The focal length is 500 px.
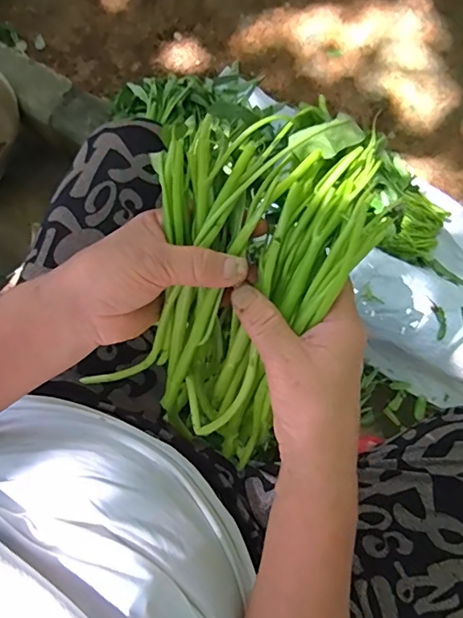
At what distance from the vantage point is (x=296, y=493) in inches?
11.41

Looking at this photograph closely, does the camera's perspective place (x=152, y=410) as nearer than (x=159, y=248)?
No

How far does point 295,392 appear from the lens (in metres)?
0.283

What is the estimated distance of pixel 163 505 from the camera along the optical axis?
1.107 ft

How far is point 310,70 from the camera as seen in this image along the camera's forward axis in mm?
964

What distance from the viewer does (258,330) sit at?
0.976ft

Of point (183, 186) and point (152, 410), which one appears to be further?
point (152, 410)

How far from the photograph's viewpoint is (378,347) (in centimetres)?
84.9

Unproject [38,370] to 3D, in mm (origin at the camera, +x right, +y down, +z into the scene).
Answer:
(-122, 39, 316)

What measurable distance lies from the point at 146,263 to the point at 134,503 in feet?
0.515

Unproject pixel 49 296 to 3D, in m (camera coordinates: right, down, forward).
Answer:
(-0.107, -0.008, 0.295)

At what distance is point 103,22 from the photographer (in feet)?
3.290

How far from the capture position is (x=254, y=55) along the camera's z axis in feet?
3.206

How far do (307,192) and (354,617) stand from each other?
0.322m

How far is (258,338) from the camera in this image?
296mm

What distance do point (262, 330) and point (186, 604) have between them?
0.170 metres

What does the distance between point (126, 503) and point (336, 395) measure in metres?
0.154

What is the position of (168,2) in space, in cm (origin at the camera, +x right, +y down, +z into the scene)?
(-12.6, -61.3, 100.6)

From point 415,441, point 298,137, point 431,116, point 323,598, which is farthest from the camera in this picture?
point 431,116

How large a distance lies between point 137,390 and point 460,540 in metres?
0.302

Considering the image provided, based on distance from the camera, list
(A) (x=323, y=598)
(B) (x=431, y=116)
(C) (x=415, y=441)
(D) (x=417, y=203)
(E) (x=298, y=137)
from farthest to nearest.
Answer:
(B) (x=431, y=116)
(D) (x=417, y=203)
(C) (x=415, y=441)
(E) (x=298, y=137)
(A) (x=323, y=598)

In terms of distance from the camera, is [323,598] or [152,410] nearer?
[323,598]

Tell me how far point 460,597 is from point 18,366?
37.2cm
